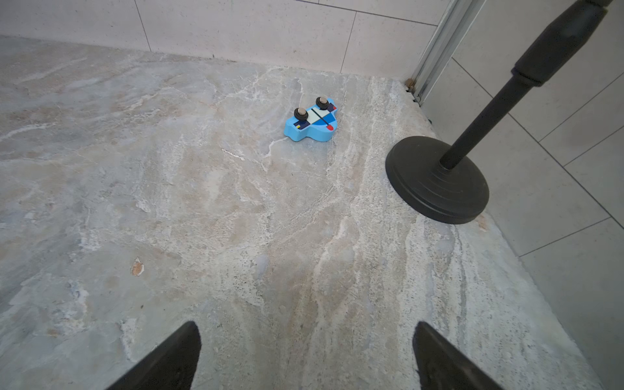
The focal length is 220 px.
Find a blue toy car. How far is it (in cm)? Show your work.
Location: (313, 122)
Edge pixels: (288, 119), (336, 119)
Span in pixels = 336 - 288 = 48 px
Physical span ≈ 6.0 cm
Distance from the camera = focal length × physical span / span in pixels = 220 × 6.0 / 48 = 27.5 cm
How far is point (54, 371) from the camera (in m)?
0.122
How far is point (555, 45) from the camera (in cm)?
15.1
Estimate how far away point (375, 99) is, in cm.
34.2
